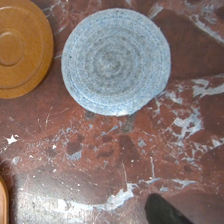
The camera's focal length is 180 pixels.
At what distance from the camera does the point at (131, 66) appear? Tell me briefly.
The camera is 0.196 meters from the point at (131, 66).
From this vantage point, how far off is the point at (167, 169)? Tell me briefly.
I'd estimate 0.213 meters.
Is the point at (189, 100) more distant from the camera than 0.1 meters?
yes
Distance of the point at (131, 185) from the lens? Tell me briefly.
Estimated at 0.210 meters.
